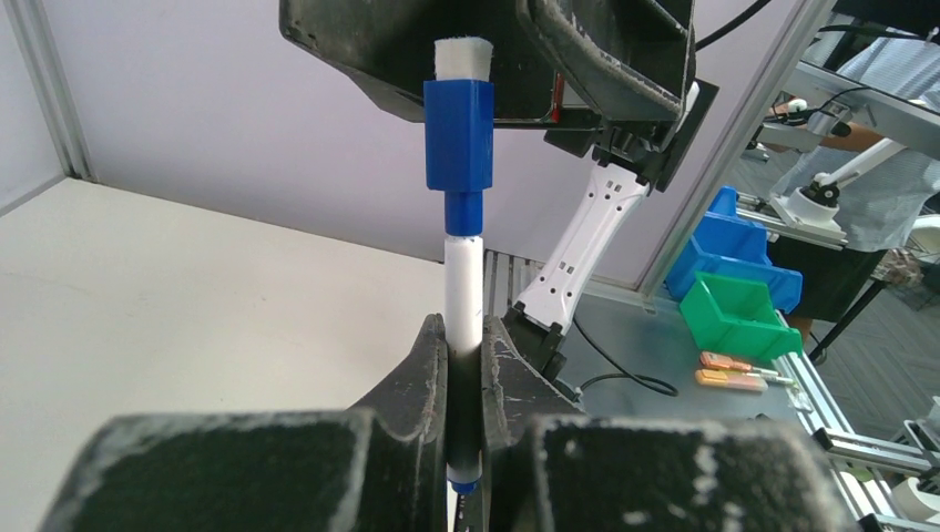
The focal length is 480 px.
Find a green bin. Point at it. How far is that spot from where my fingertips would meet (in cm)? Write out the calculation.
Where the fingertips would meet: pixel (467, 324), depth ≈ 14.9 cm
Green bin: pixel (709, 302), depth ≈ 76.5 cm
Ahead = object depth - fingertip depth = 76.5 - 14.9 = 61.6 cm
Right of the fingertips ≈ 38.5 cm
Down from the fingertips ≈ 3.7 cm
Distance = √(ahead² + right² + down²) = √(61.6² + 38.5² + 3.7²) = 72.7 cm
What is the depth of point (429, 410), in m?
0.077
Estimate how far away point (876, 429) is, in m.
1.839
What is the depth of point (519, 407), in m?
0.078
